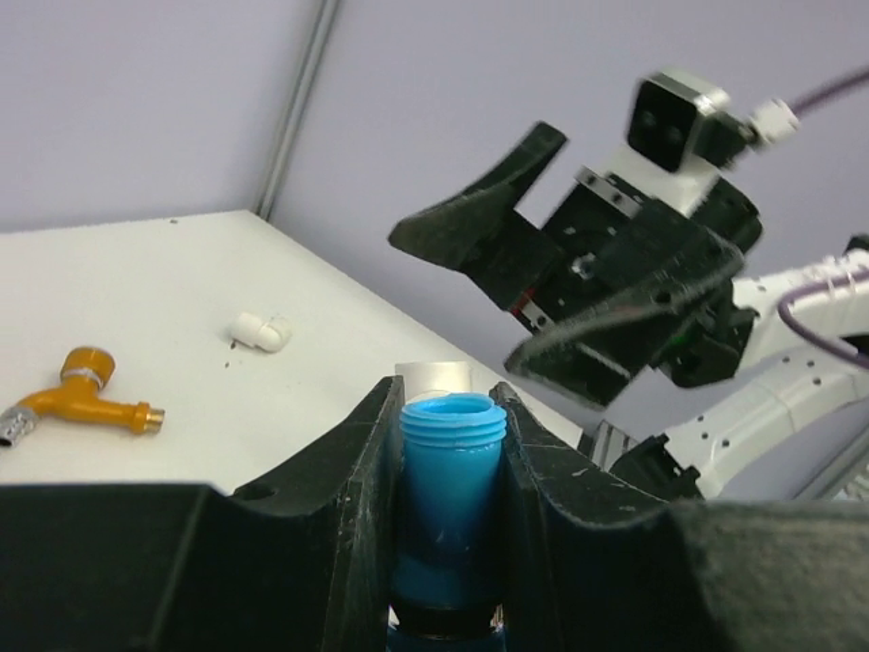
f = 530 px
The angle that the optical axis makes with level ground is 25 degrees.
